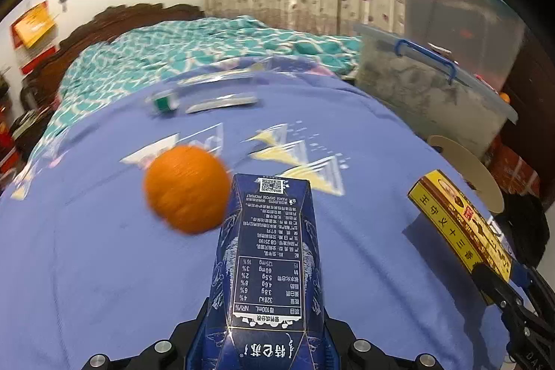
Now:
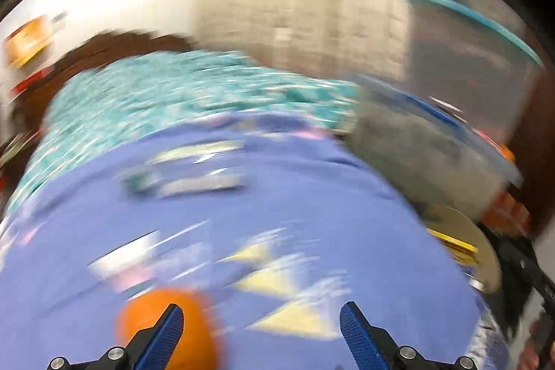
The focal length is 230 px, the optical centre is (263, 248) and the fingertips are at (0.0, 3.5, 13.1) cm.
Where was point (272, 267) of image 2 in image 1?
[281, 147]
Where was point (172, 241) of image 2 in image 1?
[192, 137]
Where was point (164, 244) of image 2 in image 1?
[185, 139]
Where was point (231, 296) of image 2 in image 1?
[248, 161]
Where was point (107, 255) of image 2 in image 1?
[135, 152]
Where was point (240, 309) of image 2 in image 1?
[255, 167]
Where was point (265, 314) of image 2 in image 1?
[276, 172]
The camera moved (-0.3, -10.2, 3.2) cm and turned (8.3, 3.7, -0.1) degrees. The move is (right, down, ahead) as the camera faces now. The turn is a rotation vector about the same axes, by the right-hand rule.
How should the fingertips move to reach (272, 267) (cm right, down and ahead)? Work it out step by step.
Same point in image 1: (281, 147)
Lens distortion: too large to triangulate
Estimated depth ≈ 23.6 cm
Right of the camera = (x - centre x) · depth / focal length = (272 - 263) · 23.6 / 230 = 0.9 cm
Down from the camera = (y - centre y) · depth / focal length = (267 - 248) · 23.6 / 230 = 1.9 cm
Offset = (right, down, depth) - fingertips = (0.9, 1.9, 23.6) - (0.0, 3.5, 13.1) = (0.9, -1.6, 10.5) cm
Is that point where the fingertips would close? no
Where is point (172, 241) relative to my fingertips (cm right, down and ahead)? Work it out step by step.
Same point in image 1: (192, 137)
Lens distortion: too large to triangulate
Estimated depth ≈ 25.2 cm
Right of the camera ≈ -10.5 cm
Down from the camera ≈ -0.8 cm
Offset = (right, down, depth) - fingertips = (-10.5, -0.8, 25.2) - (0.0, 3.5, 13.1) = (-10.5, -4.3, 12.1) cm
Is that point where the fingertips would close? no
